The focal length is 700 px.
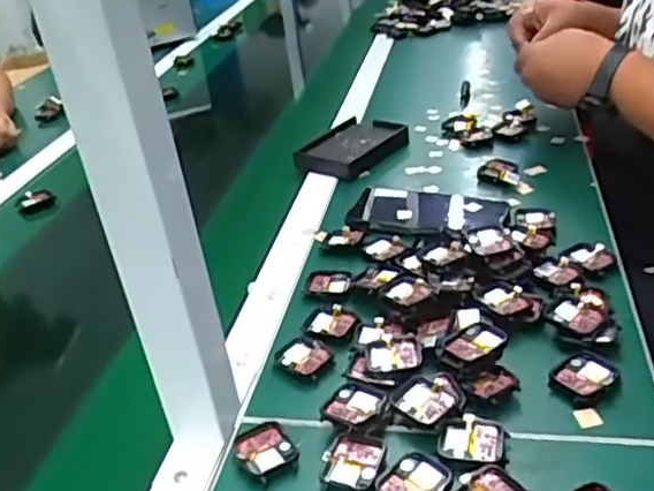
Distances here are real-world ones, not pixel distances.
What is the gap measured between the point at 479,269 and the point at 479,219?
11.3 centimetres

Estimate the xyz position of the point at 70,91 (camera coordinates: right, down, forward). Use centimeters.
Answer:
(-13.5, -8.1, 37.2)

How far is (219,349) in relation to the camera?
0.48 metres

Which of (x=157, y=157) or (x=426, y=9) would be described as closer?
(x=157, y=157)

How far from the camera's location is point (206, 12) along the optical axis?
2275 millimetres

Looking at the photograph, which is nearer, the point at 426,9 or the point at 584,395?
the point at 584,395

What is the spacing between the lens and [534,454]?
463 millimetres

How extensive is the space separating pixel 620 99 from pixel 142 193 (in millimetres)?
581

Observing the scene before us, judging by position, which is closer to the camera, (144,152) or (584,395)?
(144,152)

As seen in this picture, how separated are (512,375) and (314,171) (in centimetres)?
42.9

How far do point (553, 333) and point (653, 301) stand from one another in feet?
1.07

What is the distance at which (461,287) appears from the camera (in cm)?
60.8

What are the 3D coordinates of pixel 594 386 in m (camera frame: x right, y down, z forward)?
(0.191, 0.101, 0.501)

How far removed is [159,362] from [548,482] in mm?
264

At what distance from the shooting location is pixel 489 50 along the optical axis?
4.452 feet

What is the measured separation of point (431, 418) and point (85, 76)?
0.31 meters

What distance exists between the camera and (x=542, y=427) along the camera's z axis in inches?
18.90

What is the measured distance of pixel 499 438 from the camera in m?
0.47

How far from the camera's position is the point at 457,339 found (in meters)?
0.53

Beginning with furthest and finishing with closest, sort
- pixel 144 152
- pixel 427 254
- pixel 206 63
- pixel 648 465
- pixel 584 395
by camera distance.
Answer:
pixel 206 63 → pixel 427 254 → pixel 584 395 → pixel 648 465 → pixel 144 152

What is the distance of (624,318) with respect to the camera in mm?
565

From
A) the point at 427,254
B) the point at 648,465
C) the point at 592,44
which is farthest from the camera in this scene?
the point at 592,44

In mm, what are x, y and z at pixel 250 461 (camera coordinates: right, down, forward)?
(-51, 145, 471)
